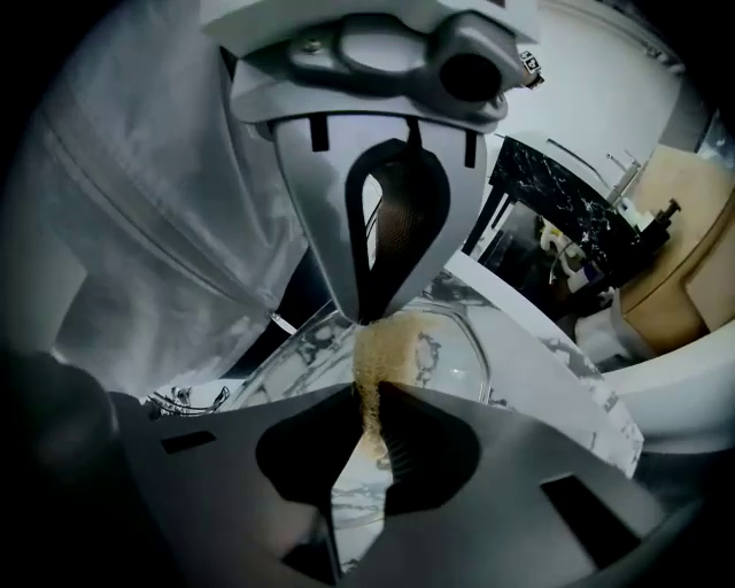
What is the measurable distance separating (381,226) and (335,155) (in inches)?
2.29

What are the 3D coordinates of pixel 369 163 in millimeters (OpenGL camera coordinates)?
(-1, 64, -71)

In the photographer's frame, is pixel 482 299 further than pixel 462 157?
Yes

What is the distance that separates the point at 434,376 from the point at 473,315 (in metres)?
0.145

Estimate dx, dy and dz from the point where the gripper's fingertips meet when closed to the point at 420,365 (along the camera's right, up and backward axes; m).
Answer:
(0.087, -0.059, -0.159)

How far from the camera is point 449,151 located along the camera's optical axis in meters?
0.070

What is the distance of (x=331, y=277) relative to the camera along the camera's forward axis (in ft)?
0.319

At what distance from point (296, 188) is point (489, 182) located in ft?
1.900

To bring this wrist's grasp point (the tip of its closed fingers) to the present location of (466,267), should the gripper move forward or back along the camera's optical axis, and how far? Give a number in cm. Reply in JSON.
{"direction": "forward", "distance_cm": 4.3}

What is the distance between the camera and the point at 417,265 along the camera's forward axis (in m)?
0.103

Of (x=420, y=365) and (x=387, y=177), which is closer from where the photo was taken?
(x=387, y=177)

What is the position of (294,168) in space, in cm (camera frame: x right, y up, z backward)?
(-3.5, 5.8, -6.3)

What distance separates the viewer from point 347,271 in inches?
3.82

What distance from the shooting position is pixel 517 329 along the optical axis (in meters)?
0.126

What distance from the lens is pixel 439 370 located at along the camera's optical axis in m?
0.261

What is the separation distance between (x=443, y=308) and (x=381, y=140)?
0.153 metres

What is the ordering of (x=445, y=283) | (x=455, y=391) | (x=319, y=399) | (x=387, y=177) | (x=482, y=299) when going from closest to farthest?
(x=319, y=399)
(x=387, y=177)
(x=482, y=299)
(x=445, y=283)
(x=455, y=391)

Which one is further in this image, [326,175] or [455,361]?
[455,361]

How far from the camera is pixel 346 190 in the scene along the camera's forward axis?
0.074 m

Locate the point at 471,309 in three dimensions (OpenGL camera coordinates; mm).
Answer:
(100, -12, -159)

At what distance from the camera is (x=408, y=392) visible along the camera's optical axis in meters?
0.074

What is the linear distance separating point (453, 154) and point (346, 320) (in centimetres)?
13.0

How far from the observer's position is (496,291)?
136 mm

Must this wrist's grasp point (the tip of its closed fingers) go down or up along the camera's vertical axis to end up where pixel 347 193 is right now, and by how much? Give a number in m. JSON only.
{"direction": "up", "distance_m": 0.103}

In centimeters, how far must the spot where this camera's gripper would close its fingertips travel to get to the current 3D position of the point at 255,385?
8.6

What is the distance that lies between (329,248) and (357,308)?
0.041m

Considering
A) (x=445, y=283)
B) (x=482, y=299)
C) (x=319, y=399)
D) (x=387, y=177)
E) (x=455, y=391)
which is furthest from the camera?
(x=455, y=391)
